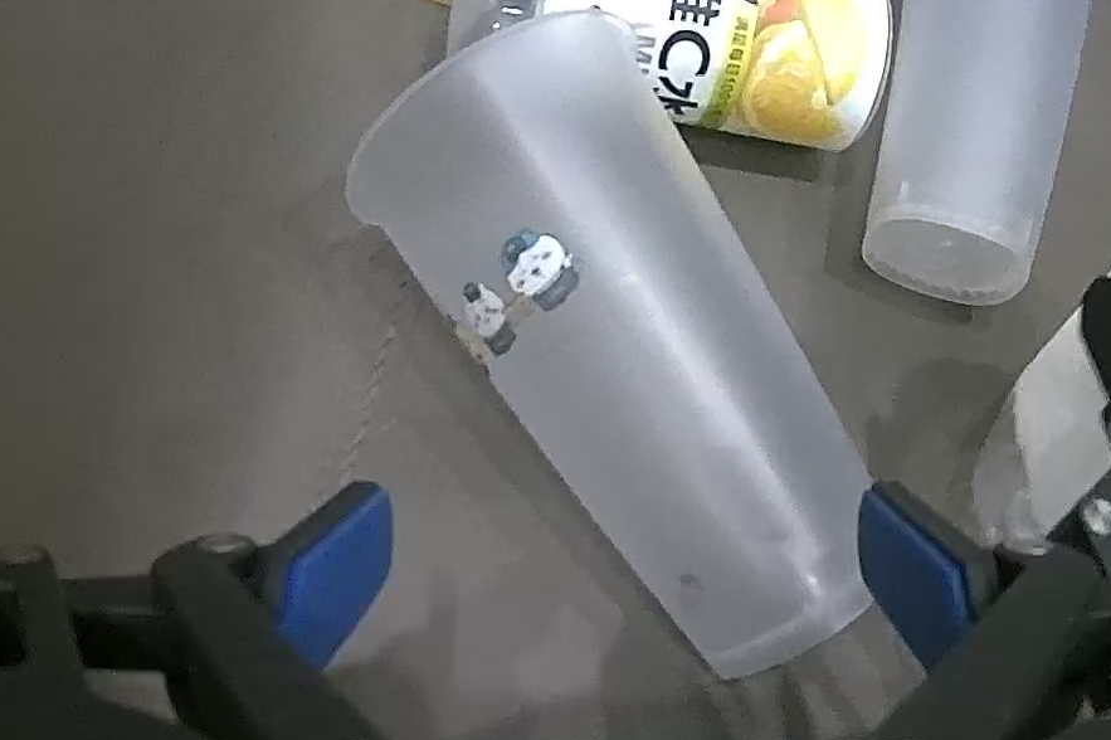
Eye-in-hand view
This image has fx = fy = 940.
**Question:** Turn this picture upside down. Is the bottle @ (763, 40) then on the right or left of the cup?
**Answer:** left

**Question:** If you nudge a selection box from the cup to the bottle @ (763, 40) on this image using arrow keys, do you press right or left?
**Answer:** right

